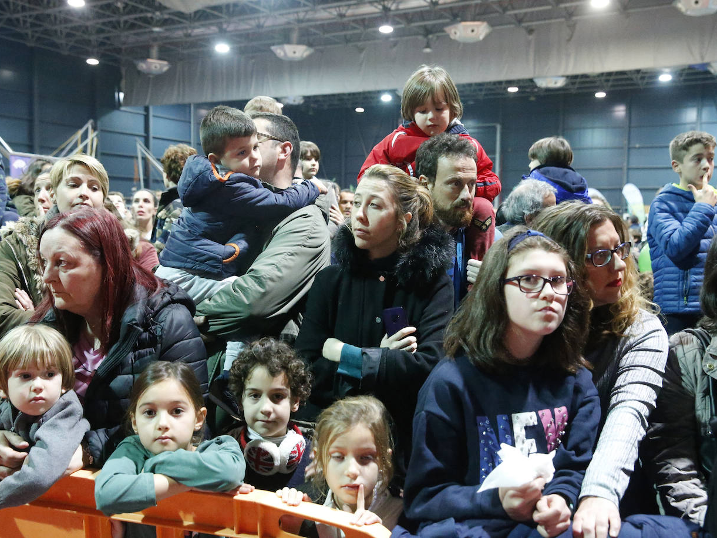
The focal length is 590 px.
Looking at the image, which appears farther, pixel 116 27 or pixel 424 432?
pixel 116 27

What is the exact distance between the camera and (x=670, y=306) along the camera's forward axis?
3483mm

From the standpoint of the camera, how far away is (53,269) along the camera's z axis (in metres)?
1.77

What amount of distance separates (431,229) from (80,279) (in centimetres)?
113

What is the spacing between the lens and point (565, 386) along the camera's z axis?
1.55m

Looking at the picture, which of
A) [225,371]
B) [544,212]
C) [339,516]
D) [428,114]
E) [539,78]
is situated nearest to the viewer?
[339,516]

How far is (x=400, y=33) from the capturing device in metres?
14.6

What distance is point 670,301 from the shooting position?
11.5 ft

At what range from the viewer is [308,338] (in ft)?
6.67

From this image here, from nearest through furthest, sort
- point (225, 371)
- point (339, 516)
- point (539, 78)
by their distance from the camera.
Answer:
point (339, 516) → point (225, 371) → point (539, 78)

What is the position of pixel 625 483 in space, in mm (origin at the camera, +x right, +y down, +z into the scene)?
(653, 523, 1463)

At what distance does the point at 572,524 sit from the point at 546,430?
220 millimetres

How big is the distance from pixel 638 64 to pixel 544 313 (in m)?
10.7

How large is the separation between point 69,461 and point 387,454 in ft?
2.96

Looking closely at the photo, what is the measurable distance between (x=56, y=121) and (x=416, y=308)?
56.6 feet

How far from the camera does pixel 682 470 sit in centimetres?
161

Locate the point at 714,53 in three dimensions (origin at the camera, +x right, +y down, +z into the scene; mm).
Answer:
(5960, -3600, 10054)

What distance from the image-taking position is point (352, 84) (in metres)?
13.4

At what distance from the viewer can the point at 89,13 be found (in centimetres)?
1445

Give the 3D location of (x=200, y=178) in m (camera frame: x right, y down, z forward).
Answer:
(-0.62, -0.35, 2.31)

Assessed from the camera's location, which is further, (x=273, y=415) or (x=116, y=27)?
(x=116, y=27)

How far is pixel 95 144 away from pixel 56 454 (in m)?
15.5

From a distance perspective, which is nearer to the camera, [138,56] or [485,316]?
[485,316]
